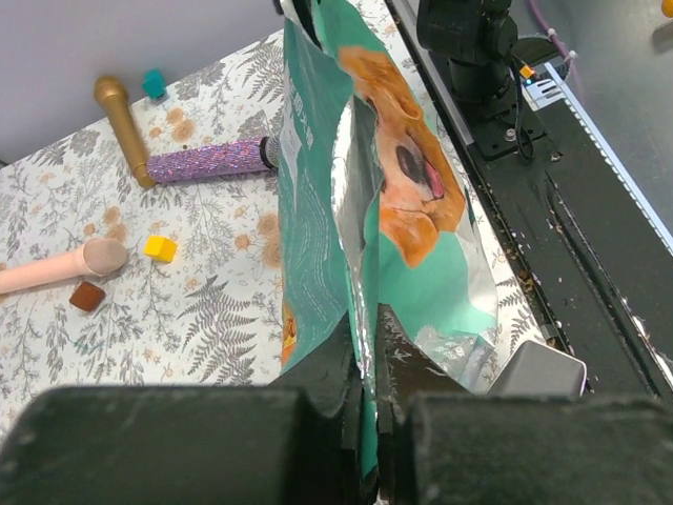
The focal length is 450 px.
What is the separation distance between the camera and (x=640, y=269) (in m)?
0.388

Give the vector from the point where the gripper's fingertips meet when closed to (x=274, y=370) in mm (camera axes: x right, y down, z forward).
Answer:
(-77, 106, 341)

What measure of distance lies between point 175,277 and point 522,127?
45.4 cm

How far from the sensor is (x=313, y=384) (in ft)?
0.272

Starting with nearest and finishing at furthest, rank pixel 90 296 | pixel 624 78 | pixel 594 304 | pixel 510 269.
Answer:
pixel 594 304, pixel 510 269, pixel 624 78, pixel 90 296

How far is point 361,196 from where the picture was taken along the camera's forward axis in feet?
0.359

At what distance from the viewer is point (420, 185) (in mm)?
232

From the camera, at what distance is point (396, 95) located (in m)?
0.244

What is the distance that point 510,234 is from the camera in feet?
1.491

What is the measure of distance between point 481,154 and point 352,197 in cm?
42.9

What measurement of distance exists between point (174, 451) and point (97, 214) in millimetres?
744

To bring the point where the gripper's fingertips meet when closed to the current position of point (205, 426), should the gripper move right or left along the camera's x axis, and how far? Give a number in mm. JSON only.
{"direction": "left", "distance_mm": 21}

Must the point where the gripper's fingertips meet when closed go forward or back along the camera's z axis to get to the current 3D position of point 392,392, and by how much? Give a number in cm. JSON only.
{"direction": "back", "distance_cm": 7.1}

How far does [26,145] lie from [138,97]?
0.766 feet

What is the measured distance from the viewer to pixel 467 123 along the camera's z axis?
0.506 meters

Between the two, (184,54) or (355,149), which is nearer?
(355,149)

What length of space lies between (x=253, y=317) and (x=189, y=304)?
9.4 centimetres

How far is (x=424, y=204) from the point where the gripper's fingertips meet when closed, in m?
0.098

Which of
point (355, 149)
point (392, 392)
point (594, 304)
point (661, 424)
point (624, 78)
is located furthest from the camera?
point (624, 78)

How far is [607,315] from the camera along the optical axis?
0.386m

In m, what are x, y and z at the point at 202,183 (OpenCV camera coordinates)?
(-0.182, -0.094, 0.639)

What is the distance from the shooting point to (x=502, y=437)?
0.100 feet

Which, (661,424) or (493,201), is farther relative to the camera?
(493,201)

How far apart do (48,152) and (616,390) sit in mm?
887

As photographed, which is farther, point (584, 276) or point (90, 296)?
point (90, 296)

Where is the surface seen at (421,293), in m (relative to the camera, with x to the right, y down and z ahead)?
(0.042, 0.020, 0.219)

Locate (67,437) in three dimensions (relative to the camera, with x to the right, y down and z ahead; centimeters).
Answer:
(-1.9, 1.3, 3.3)
